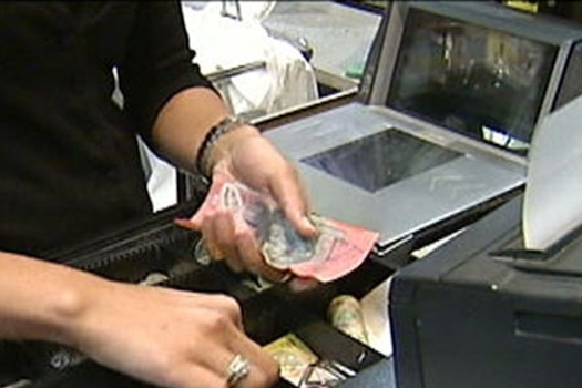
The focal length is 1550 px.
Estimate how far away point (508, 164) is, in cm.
132.7
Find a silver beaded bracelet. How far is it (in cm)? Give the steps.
Position in the image: (213, 140)
Opposite edges: (196, 170), (233, 115)
Size in pixels = √((233 − 196)² + (170 − 115)²) = 66 px
True size ≈ 5.1 cm
Depth = focal length × true size ÷ size in pixels = 1550 × 5.1 ÷ 66 = 119.8 cm
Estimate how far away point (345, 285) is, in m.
1.14
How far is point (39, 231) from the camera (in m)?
1.14
